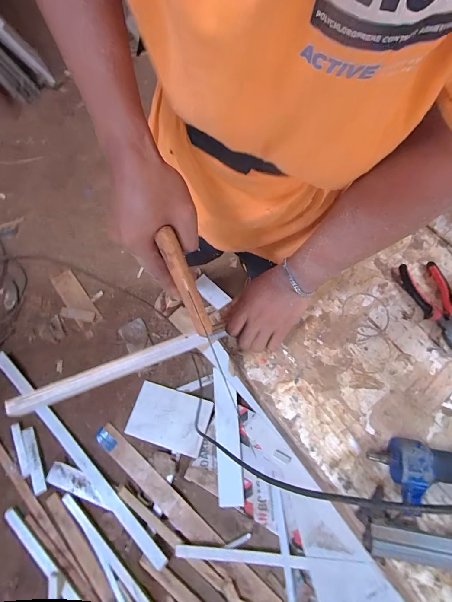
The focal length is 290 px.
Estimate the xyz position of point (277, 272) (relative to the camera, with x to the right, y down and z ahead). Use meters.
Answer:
(0.078, -0.043, 0.443)

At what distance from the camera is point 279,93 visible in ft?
0.611

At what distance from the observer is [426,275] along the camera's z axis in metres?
0.510

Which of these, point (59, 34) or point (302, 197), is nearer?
point (59, 34)

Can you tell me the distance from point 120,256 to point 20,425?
0.804 meters

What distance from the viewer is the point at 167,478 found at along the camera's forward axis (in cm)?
105.2

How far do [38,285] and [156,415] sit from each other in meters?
0.832

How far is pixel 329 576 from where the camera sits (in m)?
0.919

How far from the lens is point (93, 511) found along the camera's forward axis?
1.013m

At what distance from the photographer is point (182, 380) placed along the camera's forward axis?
1.172 metres

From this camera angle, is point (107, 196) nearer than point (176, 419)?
No

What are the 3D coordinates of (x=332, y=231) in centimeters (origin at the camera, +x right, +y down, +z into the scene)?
(11.7, -7.6, 32.2)

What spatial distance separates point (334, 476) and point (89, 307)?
3.981 feet

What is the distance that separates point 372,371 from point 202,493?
0.869 metres

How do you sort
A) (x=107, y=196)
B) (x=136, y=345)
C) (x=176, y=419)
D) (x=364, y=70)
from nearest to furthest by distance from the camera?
1. (x=364, y=70)
2. (x=176, y=419)
3. (x=136, y=345)
4. (x=107, y=196)

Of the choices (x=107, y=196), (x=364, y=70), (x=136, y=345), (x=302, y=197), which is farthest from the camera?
(x=107, y=196)

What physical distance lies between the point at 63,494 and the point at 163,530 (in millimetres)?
371

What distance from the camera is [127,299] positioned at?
1.349 metres

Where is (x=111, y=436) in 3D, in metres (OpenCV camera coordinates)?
(-0.437, 0.518, 1.126)

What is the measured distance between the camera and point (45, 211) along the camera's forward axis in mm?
1585

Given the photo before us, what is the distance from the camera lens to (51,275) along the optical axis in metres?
1.389

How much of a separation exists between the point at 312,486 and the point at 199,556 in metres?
0.426
